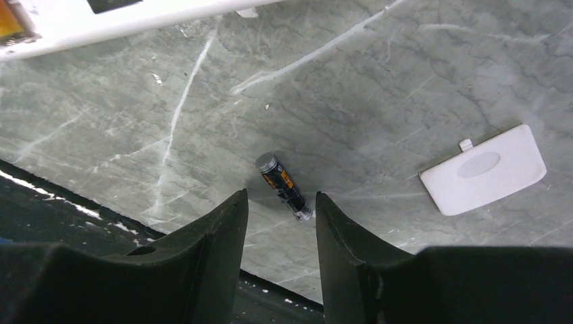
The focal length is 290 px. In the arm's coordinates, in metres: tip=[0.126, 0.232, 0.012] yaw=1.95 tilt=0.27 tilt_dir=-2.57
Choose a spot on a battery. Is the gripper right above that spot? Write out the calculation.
Battery: at (269, 165)
Spot straight below the gripper: (280, 196)
Error right in the image: about -0.005 m
Error up in the image: about 0.020 m
Image right, in the arm's axes = (cos(yaw), sin(yaw)) = (cos(1.95), sin(1.95)) = (-0.370, 0.929)
Image up, in the arm's axes = (-sin(yaw), cos(yaw)) = (-0.929, -0.370)
Move = error right * image right + error up * image up = -0.005 * (-0.370, 0.929) + 0.020 * (-0.929, -0.370) = (-0.017, -0.012) m
New position = tip + move = (0.126, 0.232) + (-0.017, -0.012) = (0.109, 0.220) m
Distance to move = sqrt((-0.017)^2 + (-0.012)^2) = 0.021 m
Lined up (within 0.02 m)? 0.021 >= 0.02, so no
